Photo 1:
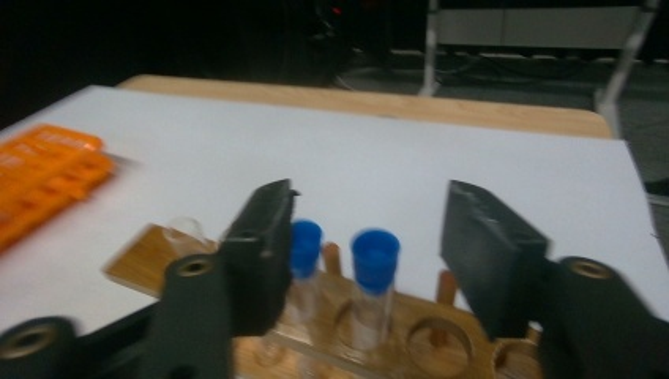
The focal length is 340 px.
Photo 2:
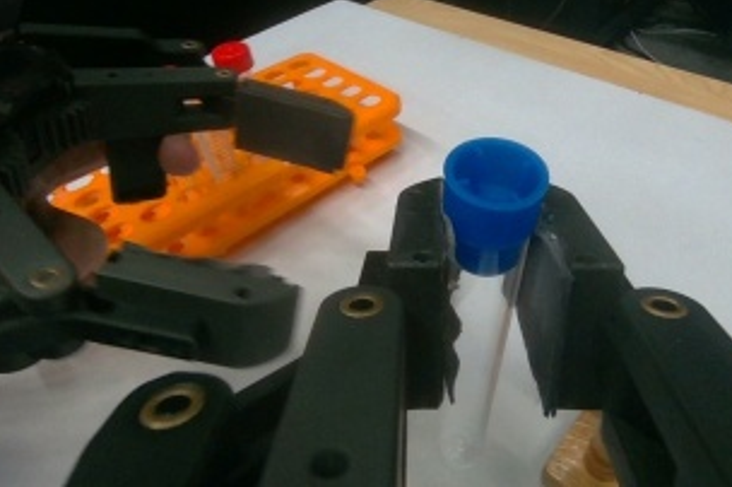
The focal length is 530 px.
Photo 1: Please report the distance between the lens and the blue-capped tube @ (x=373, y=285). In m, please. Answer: Approx. 0.115m.
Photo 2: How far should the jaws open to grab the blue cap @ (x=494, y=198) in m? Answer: Approx. 0.013m.
